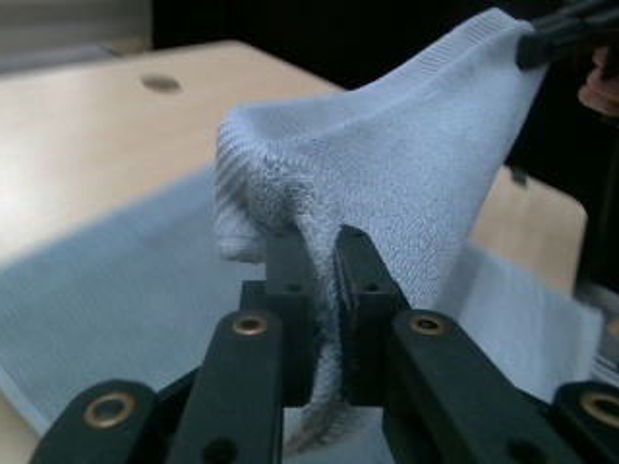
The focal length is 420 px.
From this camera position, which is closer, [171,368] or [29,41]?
[171,368]

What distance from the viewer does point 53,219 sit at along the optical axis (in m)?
0.308

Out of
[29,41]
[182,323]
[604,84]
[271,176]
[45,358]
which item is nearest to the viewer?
[271,176]

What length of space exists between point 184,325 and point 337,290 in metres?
0.192

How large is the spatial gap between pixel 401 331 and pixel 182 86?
550mm

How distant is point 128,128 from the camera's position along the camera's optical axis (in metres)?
0.432

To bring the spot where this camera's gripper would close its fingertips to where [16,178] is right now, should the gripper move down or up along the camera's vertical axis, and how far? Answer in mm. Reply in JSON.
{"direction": "up", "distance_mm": 52}

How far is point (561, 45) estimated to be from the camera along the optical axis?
293 mm

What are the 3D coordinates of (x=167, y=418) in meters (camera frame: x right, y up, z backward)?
(-0.022, -0.028, -0.062)

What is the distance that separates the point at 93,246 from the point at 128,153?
14.9 centimetres

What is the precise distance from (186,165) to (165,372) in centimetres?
23.2

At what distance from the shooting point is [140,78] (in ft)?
1.741

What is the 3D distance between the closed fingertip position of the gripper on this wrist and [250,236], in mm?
19

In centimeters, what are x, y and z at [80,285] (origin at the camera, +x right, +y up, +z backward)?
(-14.7, -3.4, -25.6)

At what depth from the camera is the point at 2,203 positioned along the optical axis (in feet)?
1.003

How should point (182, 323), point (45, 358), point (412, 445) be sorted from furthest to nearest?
1. point (182, 323)
2. point (45, 358)
3. point (412, 445)

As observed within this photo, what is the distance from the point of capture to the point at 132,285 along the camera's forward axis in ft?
0.879

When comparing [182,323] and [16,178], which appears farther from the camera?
[16,178]

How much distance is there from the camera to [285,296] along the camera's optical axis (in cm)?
7.7

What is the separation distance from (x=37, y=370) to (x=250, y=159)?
19.2 centimetres

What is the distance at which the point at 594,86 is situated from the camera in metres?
0.331

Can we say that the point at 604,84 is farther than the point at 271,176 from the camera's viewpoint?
Yes

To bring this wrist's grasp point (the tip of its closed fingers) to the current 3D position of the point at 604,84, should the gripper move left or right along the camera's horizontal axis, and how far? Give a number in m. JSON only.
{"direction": "right", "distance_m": 0.215}

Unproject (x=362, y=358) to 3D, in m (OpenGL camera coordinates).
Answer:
(0.010, -0.023, -0.079)

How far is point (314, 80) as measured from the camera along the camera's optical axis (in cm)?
68.5

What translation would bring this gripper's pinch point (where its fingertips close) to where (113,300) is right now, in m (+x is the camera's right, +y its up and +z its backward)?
(-0.124, -0.036, -0.142)

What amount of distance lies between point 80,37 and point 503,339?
5.823 feet
